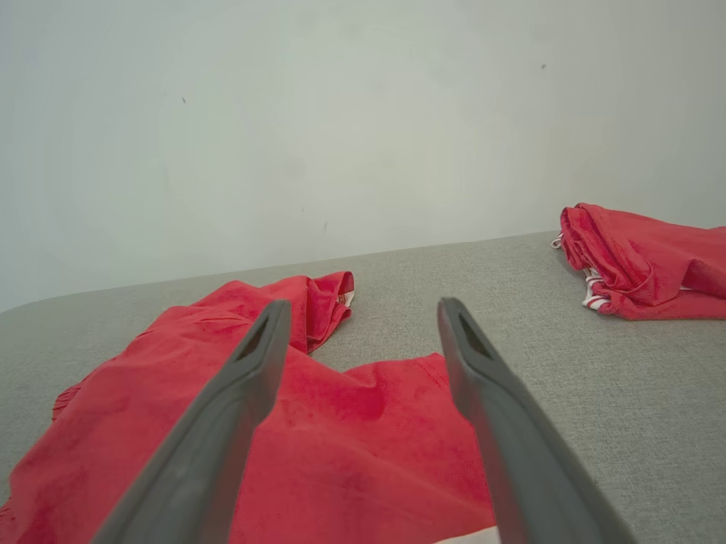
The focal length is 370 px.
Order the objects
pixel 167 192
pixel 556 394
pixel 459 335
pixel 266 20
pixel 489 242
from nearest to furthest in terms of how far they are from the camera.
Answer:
pixel 459 335 < pixel 556 394 < pixel 489 242 < pixel 266 20 < pixel 167 192

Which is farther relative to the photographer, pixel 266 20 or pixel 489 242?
pixel 266 20

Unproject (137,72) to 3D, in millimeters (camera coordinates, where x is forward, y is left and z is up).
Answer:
(627, 365, 322)

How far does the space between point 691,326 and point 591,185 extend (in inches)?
16.84

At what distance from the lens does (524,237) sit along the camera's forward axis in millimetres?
486

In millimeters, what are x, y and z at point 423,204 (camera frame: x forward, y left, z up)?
(666, -107, 120)

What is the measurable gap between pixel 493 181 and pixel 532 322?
0.400 metres

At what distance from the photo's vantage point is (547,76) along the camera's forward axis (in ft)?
1.876

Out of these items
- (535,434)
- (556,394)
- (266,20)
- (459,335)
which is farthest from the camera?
(266,20)

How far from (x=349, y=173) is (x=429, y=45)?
0.737 ft

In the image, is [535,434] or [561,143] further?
[561,143]

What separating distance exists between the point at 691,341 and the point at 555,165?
1.440 ft

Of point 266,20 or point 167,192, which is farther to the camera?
point 167,192

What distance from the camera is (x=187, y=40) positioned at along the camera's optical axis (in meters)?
0.603

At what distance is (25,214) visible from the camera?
74.5cm

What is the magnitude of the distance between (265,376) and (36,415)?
34.3 cm

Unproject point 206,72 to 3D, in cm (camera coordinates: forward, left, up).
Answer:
(61.7, 24.7, 31.7)

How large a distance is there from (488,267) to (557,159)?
1.092 feet

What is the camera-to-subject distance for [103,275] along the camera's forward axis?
783 mm

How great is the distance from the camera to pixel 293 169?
66.4cm

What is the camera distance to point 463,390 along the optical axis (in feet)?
0.282

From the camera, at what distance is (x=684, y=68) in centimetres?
54.5

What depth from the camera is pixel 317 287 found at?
0.341 meters
